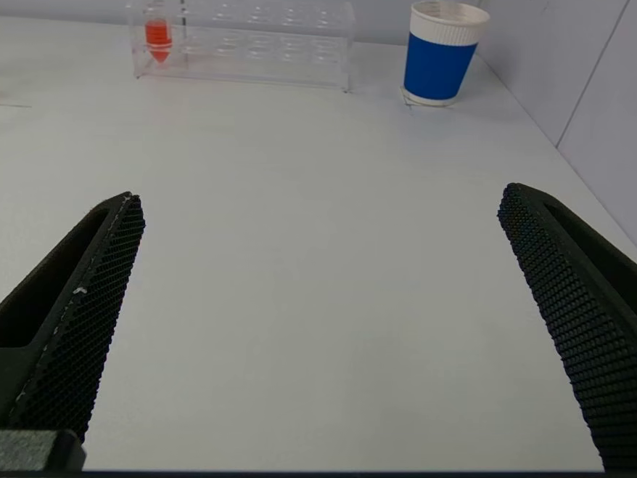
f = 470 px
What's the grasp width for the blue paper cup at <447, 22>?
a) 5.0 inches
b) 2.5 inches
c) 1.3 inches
b
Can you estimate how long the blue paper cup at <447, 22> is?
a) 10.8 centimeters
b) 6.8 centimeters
a
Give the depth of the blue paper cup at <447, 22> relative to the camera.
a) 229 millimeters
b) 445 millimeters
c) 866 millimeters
b
